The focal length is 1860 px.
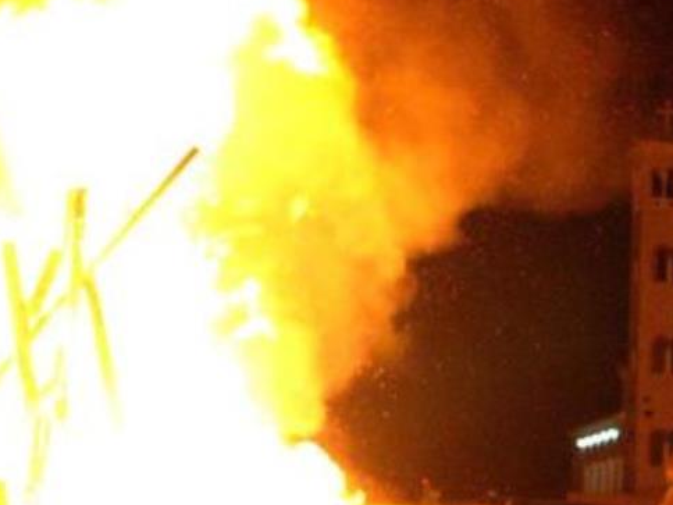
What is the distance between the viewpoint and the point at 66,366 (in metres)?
21.2

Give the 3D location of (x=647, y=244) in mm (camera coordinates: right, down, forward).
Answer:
(12063, -332, 71837)

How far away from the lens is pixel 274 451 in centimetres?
2282

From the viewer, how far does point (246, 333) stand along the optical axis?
74.6 feet

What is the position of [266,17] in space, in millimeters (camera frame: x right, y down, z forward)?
(-815, -2738, 21867)

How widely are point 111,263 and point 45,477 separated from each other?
9.09ft

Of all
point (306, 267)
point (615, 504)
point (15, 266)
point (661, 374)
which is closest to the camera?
point (15, 266)

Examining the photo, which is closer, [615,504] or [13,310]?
[13,310]

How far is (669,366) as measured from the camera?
229 ft

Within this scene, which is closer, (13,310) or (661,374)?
(13,310)

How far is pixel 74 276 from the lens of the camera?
20.7 m

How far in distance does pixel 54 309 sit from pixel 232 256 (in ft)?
9.09

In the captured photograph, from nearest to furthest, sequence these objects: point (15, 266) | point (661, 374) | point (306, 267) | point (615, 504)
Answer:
1. point (15, 266)
2. point (306, 267)
3. point (615, 504)
4. point (661, 374)

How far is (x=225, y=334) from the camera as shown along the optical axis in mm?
22640

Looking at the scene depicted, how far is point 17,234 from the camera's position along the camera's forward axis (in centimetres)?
2282

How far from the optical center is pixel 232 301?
2259 cm

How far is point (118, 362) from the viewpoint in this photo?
21.8 meters

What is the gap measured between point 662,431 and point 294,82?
1917 inches

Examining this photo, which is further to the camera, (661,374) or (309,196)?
(661,374)

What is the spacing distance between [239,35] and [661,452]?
1934 inches

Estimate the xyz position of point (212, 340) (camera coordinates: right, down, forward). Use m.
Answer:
(-1.50, 1.06, 22.55)

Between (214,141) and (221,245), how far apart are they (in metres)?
1.28

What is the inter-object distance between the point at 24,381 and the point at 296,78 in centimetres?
493
